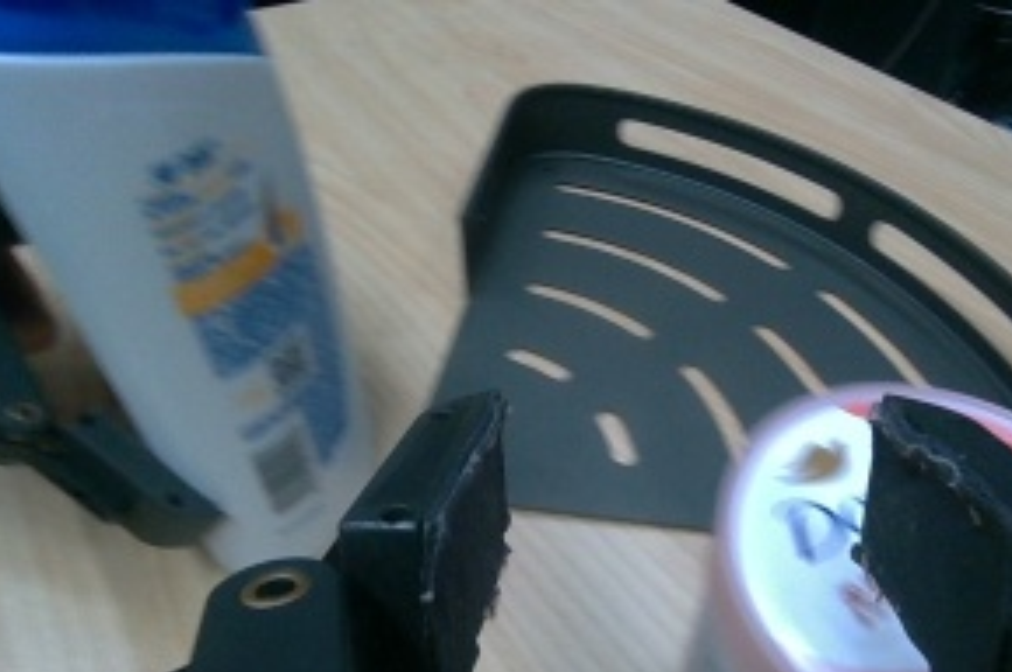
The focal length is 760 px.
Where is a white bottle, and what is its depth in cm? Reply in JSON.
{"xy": [131, 141], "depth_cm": 13.0}
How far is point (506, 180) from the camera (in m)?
0.343
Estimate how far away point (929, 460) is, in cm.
8.7
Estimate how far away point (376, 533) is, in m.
0.069
